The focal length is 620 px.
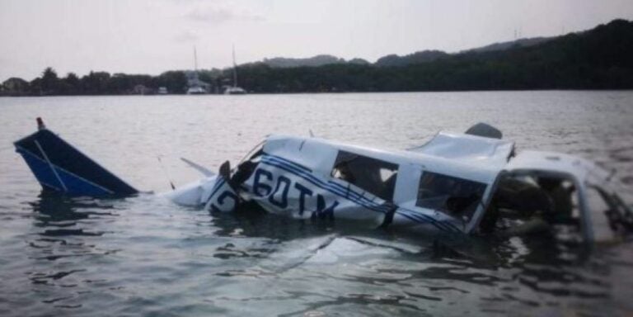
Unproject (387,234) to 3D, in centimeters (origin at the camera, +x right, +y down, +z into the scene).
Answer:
(143, 153, 1244)

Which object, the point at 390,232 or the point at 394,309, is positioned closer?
the point at 394,309

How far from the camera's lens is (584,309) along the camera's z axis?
26.9 feet

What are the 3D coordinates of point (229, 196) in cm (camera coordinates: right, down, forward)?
(-205, 88, 1466)

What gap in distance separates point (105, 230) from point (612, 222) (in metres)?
10.1

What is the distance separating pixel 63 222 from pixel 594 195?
11.3m

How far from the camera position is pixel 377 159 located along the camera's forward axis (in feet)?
42.9

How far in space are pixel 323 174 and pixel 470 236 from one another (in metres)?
3.41

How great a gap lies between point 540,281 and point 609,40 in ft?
81.3

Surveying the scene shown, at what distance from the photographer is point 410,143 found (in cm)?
3409

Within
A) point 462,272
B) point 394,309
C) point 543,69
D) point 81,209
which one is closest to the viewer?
point 394,309

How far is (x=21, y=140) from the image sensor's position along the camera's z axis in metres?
16.7

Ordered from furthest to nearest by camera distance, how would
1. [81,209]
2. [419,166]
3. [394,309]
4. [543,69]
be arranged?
[543,69] → [81,209] → [419,166] → [394,309]

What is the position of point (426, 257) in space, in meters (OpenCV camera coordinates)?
(1.95, 1.76, 10.98)

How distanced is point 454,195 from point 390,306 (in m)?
4.04

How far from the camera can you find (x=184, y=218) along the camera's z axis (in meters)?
14.8

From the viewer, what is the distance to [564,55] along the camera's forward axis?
147 ft

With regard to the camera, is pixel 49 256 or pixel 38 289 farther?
pixel 49 256

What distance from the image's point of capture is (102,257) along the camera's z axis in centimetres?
1144

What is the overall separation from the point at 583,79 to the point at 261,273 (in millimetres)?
45939

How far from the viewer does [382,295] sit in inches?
357

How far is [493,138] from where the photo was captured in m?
16.8

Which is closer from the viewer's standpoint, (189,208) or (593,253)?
(593,253)
